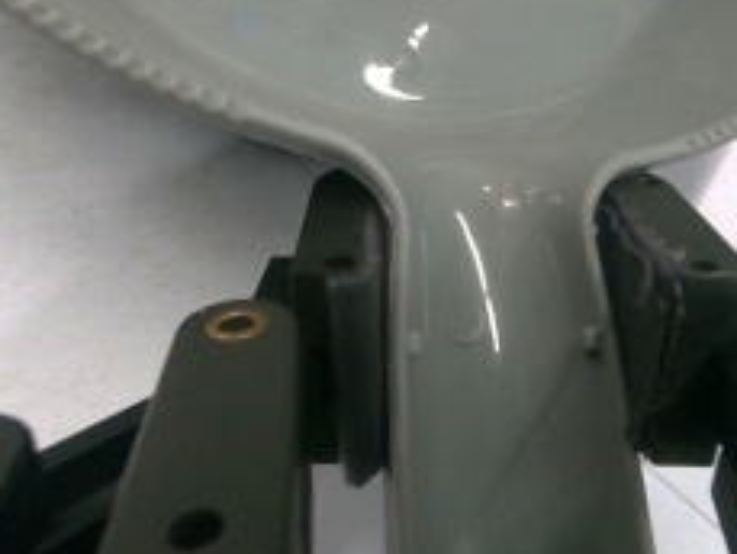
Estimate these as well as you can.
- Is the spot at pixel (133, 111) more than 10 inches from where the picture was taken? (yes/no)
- no
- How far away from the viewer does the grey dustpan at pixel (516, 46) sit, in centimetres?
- The camera is 12.8 centimetres from the grey dustpan at pixel (516, 46).
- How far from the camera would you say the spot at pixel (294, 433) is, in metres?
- Estimated at 0.063 metres.
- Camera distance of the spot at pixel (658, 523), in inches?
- Roughly 4.8 inches.
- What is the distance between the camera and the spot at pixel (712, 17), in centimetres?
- Looks like 13.0 centimetres.
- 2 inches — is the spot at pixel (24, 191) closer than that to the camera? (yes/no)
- no
